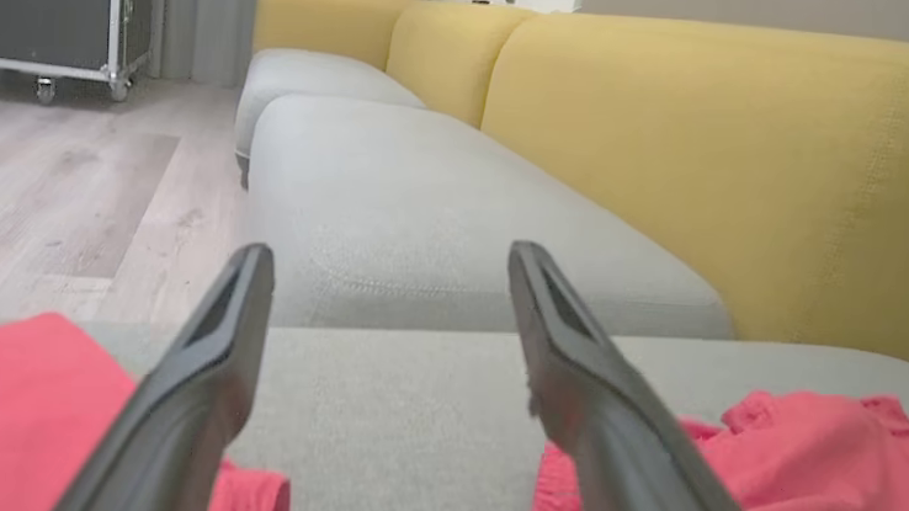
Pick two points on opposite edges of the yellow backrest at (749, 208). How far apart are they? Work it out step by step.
Real size ~ 42.0 cm
Endpoints: (732, 319), (779, 30)
Apparent size = sqrt((779 - 732)**2 + (319 - 30)**2) = 293 px
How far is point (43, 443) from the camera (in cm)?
21.5
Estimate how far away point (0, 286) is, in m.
1.089
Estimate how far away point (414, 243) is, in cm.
67.8
